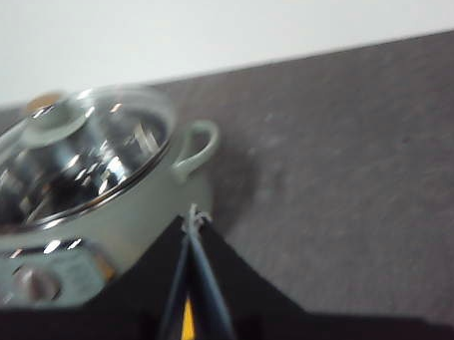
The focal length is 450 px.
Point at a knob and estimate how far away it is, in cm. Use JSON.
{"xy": [34, 283], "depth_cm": 37.7}
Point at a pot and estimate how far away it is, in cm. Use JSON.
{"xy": [103, 144], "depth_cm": 53.8}
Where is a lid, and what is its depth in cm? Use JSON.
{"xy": [32, 157], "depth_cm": 52.4}
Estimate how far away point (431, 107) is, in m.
0.559
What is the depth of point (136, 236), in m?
0.388
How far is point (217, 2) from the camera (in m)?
0.767
